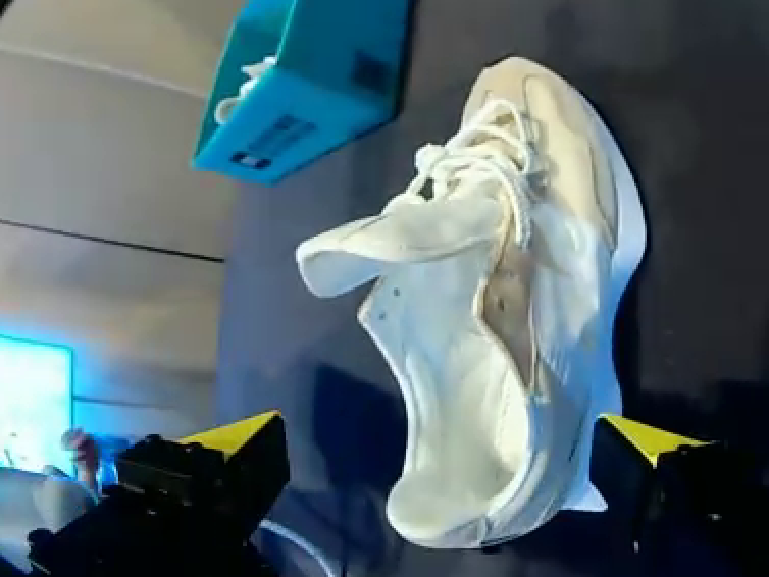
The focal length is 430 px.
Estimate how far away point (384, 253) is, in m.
0.140
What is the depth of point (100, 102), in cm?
122.5
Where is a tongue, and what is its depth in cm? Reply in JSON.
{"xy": [415, 231], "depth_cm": 14.9}
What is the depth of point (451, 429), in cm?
21.4
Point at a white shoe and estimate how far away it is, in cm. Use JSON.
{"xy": [500, 272], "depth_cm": 16.8}
